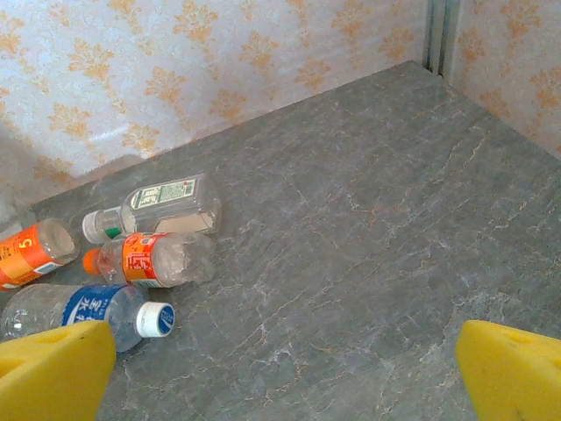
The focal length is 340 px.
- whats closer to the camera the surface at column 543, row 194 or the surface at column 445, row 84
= surface at column 543, row 194
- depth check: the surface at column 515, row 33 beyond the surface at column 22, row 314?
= Yep.
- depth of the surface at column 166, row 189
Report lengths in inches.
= 15.4
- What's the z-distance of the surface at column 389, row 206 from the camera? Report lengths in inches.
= 15.1
